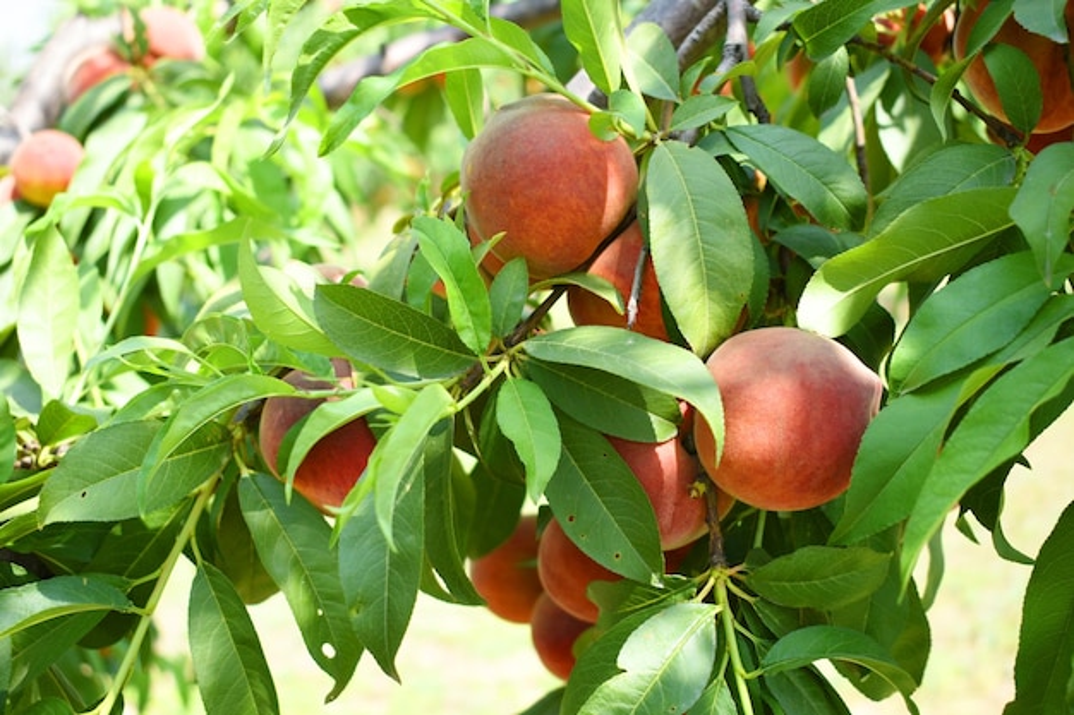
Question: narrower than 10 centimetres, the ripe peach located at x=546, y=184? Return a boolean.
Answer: true

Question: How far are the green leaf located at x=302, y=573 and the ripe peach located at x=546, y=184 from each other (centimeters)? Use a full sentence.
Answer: Measured point to point, the green leaf located at x=302, y=573 and the ripe peach located at x=546, y=184 are 18.1 centimetres apart.

